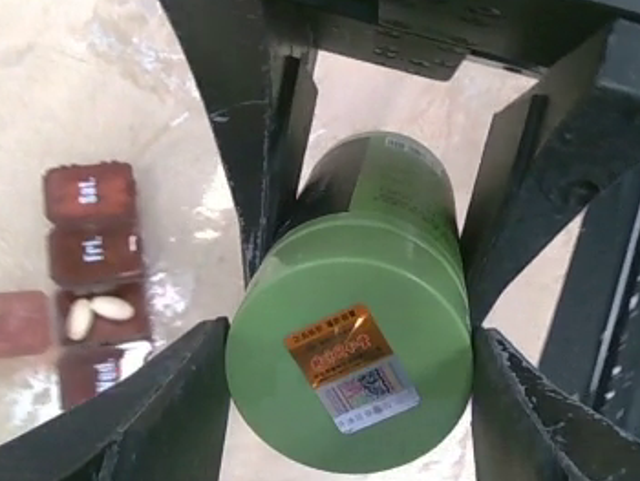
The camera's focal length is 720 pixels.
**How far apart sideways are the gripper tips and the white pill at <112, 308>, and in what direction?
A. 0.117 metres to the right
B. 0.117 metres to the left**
B

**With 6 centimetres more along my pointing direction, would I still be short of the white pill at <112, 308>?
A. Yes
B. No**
A

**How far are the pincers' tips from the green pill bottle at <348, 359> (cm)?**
0.9 centimetres

